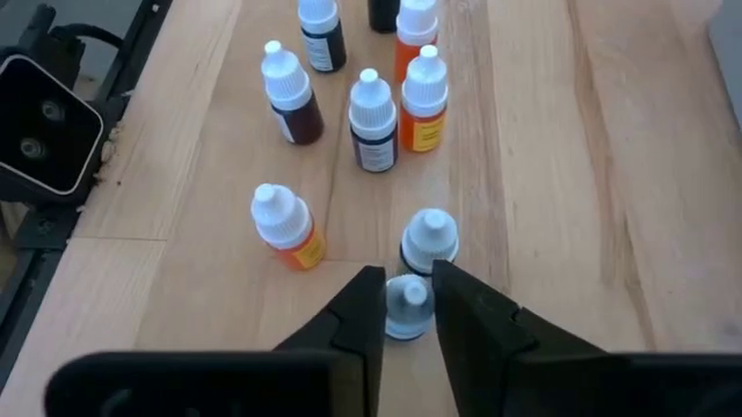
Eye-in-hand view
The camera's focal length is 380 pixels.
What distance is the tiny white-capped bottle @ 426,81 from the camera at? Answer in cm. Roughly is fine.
It's about 13 cm away.
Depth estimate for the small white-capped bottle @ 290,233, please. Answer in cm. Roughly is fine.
The camera is 12 cm from the small white-capped bottle @ 290,233.
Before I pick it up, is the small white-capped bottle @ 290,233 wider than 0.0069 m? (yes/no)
Yes
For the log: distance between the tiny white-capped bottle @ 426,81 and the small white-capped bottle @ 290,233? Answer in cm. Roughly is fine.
Approximately 7 cm.
